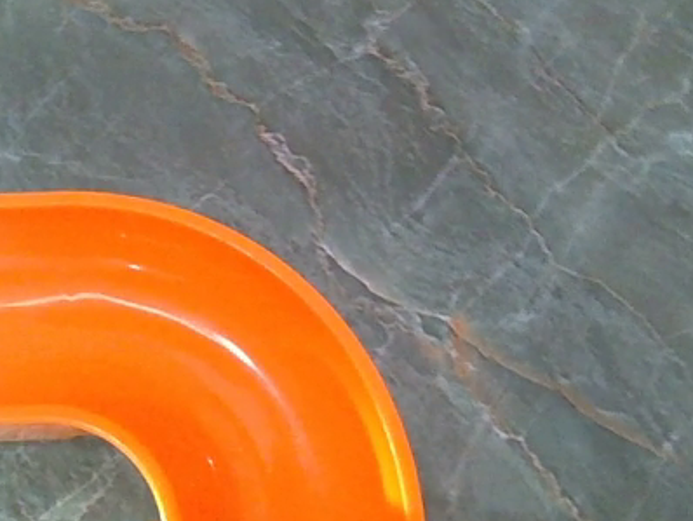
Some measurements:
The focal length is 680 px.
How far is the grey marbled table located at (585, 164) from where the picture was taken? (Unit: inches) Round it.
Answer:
Approx. 5 in
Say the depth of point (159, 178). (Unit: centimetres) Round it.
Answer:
Approx. 11 cm
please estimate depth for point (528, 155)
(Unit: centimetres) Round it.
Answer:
Approx. 12 cm
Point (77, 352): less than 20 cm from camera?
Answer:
Yes
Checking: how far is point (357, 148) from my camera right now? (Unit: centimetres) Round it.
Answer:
Approx. 12 cm
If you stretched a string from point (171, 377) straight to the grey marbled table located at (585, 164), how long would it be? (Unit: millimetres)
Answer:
Approx. 78 mm
